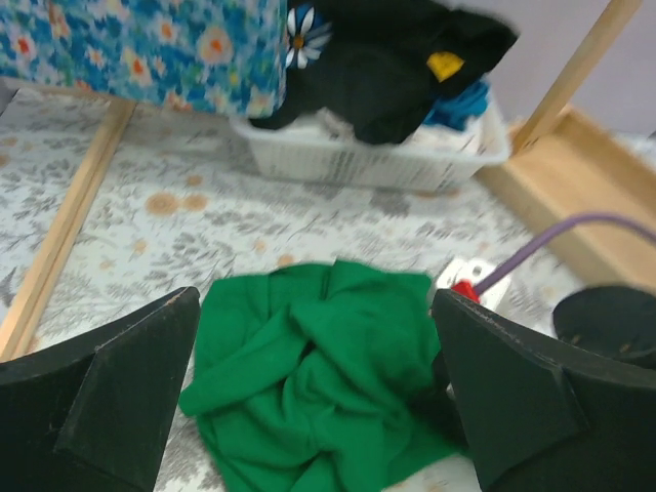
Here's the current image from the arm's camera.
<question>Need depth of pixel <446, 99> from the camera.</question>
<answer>496 millimetres or so.</answer>
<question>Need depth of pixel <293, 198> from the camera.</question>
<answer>540 millimetres or so.</answer>
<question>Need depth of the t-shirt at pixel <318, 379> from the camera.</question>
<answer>356 millimetres or so.</answer>
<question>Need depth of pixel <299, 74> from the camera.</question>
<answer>449 millimetres or so.</answer>
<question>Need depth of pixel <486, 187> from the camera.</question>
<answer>603 millimetres or so.</answer>
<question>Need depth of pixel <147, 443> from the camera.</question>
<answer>107 millimetres or so.</answer>
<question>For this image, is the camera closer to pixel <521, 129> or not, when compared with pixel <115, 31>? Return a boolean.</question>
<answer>False</answer>
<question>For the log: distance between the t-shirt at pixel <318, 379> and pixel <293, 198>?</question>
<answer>It comes to 263 millimetres.</answer>
